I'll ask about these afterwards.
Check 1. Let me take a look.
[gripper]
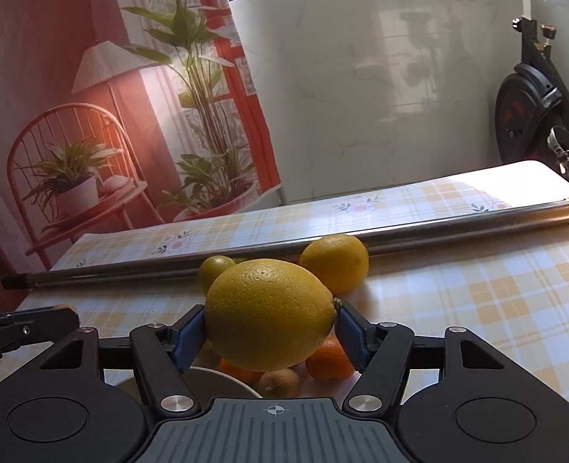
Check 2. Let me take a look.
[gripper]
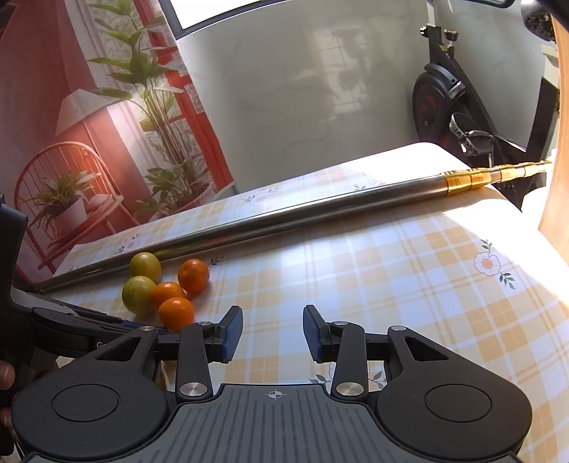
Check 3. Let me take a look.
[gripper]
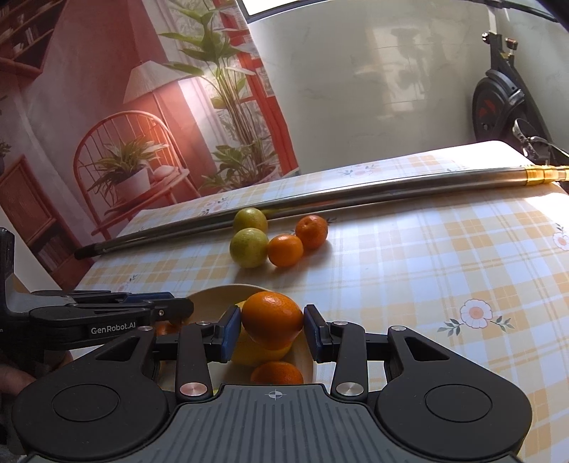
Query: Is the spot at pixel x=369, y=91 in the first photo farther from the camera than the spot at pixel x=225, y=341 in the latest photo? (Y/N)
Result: Y.
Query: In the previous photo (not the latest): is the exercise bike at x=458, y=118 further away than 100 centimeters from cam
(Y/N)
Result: N.
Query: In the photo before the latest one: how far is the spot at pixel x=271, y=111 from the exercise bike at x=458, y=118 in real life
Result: Roughly 93.5 centimeters.
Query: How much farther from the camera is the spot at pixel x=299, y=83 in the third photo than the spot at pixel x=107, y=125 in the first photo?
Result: 32.8 centimeters.
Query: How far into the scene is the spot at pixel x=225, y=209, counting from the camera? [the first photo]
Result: Roughly 115.9 centimeters.
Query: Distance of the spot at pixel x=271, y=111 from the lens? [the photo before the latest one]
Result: Roughly 122.3 centimeters.
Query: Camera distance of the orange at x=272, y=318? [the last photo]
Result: Roughly 12.7 centimeters.
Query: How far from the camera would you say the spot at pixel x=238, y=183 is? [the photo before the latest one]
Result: Roughly 147.8 centimeters.
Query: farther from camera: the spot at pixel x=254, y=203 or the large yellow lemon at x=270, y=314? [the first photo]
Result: The spot at pixel x=254, y=203.
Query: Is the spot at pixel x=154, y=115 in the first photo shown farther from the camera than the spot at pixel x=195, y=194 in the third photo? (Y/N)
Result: N.
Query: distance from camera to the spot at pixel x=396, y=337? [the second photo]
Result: Roughly 8.1 centimeters.
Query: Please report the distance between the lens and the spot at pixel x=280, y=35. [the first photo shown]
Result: Roughly 113.8 centimeters.
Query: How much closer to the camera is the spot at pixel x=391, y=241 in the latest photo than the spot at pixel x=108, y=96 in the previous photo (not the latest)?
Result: 46.9 centimeters.
